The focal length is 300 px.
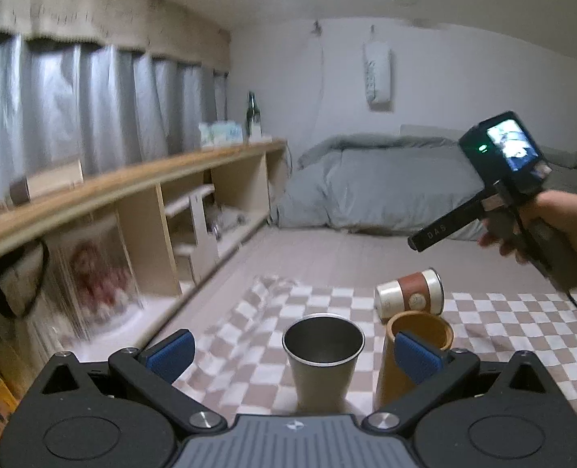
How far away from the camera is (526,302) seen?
0.457 m

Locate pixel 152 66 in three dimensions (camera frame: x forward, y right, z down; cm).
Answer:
(87.4, -48.0, -60.6)

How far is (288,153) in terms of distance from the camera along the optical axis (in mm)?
1488

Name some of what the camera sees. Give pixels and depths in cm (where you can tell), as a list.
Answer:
- low wooden shelf (141, 181): 48.9 cm
- grey duvet (376, 185): 108.0 cm
- steel cup (322, 361)
- red-brown sleeve (411, 296): 44.4 cm
- tan cup (392, 374)
- checkered cloth (255, 355): 41.4 cm

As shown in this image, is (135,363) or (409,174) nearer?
(135,363)

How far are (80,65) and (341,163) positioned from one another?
99.1 cm

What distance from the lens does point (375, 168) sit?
1.136m

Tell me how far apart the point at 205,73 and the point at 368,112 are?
77.8 cm

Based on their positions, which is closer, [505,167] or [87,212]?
[505,167]

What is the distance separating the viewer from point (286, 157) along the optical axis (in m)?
1.498

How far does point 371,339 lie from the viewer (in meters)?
0.427

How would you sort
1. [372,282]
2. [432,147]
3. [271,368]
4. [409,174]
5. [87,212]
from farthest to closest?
[432,147], [409,174], [372,282], [87,212], [271,368]

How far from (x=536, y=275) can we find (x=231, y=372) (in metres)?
0.905

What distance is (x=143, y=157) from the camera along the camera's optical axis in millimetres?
906

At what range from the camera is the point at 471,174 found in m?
1.062

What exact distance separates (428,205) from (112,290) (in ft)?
3.347

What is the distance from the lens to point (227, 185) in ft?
4.072

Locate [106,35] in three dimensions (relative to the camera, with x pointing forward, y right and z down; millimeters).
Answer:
(626, -533, -600)
